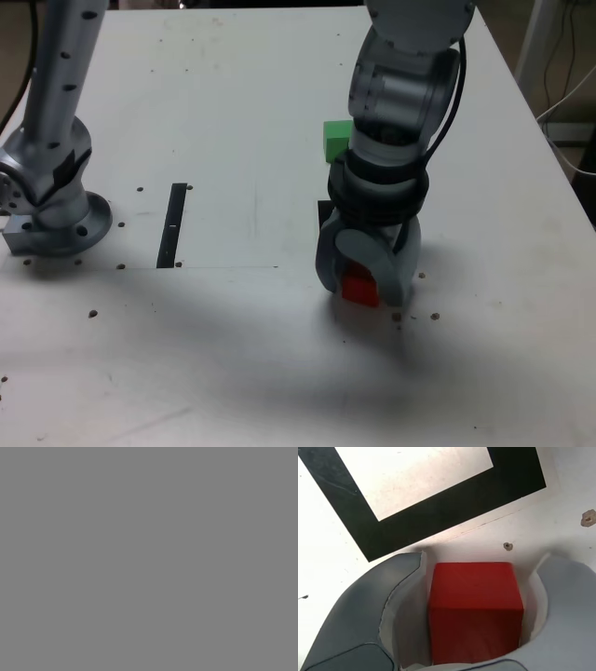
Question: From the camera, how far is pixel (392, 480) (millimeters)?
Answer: 132 mm

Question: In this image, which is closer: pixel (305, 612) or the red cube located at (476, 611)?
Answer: The red cube located at (476, 611)

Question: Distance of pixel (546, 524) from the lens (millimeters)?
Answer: 139 mm

